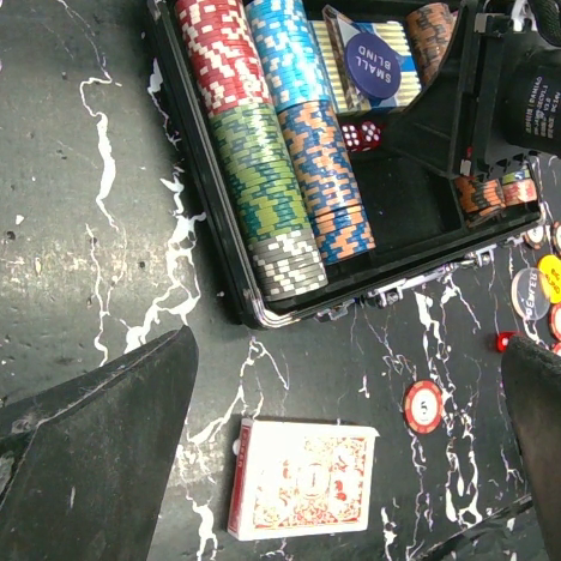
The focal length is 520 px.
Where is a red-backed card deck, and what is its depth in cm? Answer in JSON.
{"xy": [303, 465], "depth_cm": 31.4}
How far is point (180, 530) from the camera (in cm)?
28.5
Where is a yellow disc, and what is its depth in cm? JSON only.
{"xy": [550, 266], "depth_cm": 52.4}
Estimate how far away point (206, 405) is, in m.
0.30
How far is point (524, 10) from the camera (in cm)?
27.7
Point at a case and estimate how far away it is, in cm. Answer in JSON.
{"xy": [427, 240], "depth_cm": 39.0}
